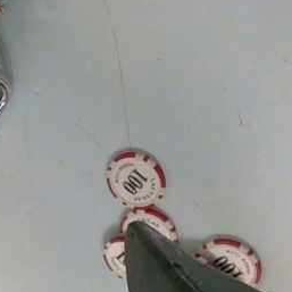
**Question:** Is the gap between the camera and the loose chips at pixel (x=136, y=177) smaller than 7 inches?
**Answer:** No

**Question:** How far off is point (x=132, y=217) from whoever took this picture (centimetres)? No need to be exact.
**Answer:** 34 centimetres

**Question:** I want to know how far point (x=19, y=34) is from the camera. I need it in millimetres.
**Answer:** 317 millimetres

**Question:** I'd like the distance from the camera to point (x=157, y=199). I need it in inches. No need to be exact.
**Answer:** 13 inches

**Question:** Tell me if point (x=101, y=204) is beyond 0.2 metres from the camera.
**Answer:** Yes

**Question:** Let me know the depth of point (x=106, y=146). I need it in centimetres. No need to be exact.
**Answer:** 33 centimetres

